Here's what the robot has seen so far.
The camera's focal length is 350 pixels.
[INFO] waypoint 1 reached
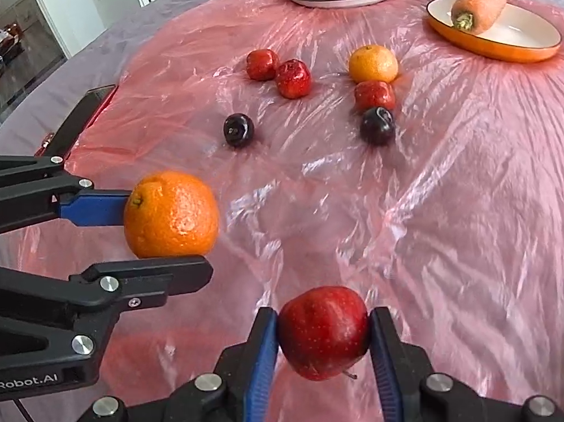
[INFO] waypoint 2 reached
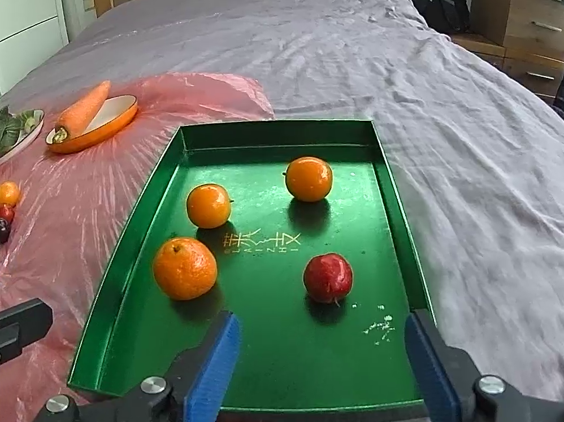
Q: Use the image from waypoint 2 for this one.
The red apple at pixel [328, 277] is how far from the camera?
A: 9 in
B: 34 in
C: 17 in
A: A: 9 in
